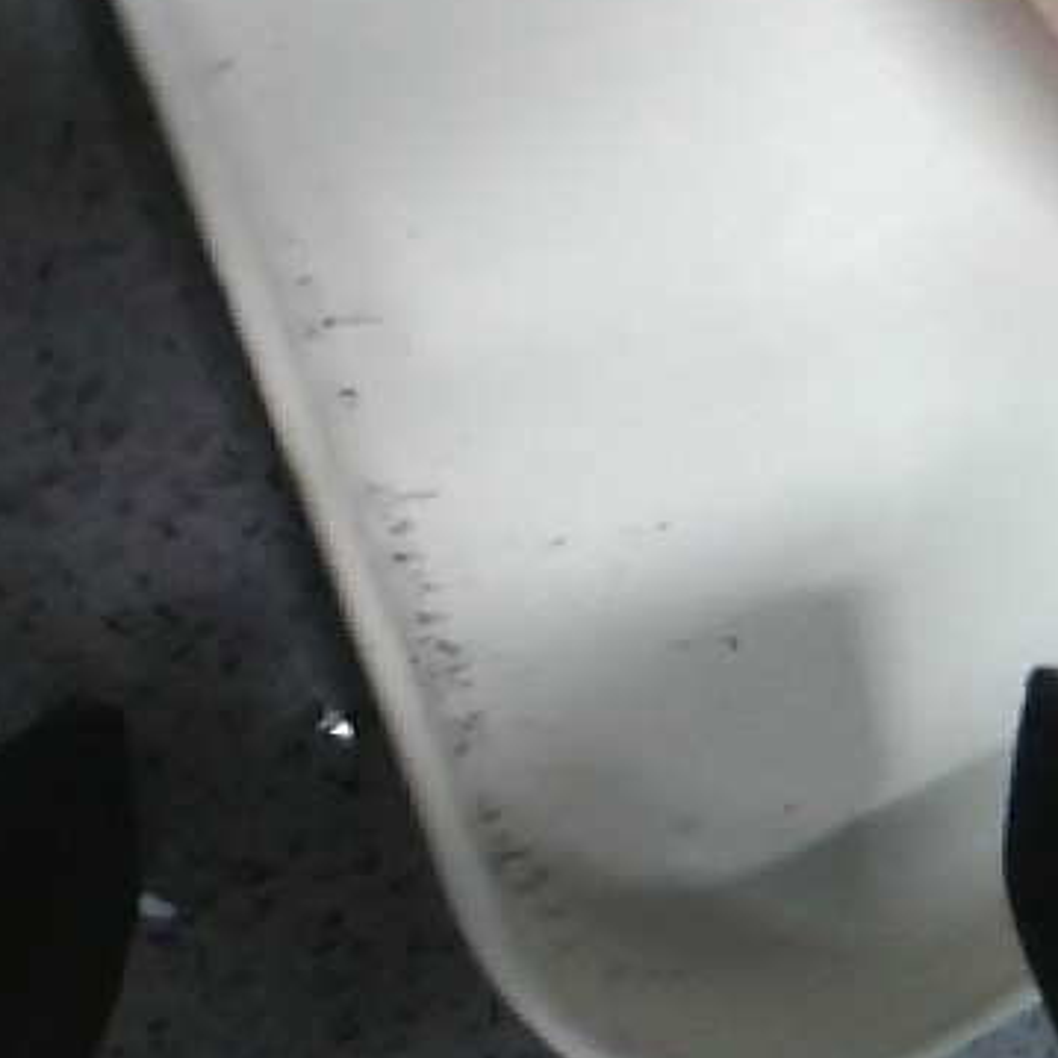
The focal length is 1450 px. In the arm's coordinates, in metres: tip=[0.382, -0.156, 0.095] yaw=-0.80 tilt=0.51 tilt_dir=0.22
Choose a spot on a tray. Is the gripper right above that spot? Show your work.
Tray: at (761, 372)
Going straight down, the gripper lands at: (518, 743)
Offset right in the image ≈ 0.024 m
Offset up in the image ≈ 0.034 m
Image right, in the arm's axes = (cos(yaw), sin(yaw)) = (cos(-0.80), sin(-0.80)) = (0.697, -0.717)
Image up, in the arm's axes = (-sin(yaw), cos(yaw)) = (0.717, 0.697)
Move = offset right × image right + offset up × image up = 0.024 × (0.697, -0.717) + 0.034 × (0.717, 0.697) = (0.041, 0.006) m
New position = tip + move = (0.382, -0.156) + (0.041, 0.006) = (0.423, -0.150) m
Length of the move = √(0.041² + 0.006²) = 0.041 m
Lined up (within 0.02 m)? 0.041 ≥ 0.02, so no
